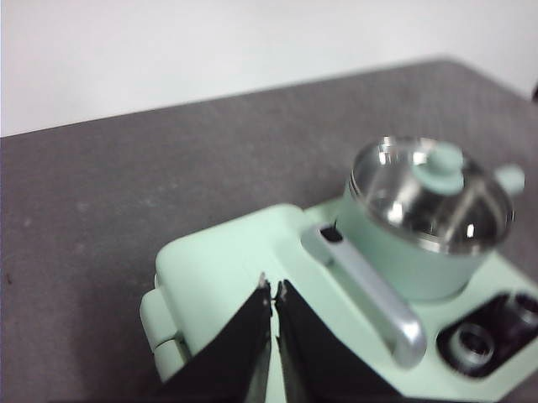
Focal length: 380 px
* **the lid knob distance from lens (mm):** 357
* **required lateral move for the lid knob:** right
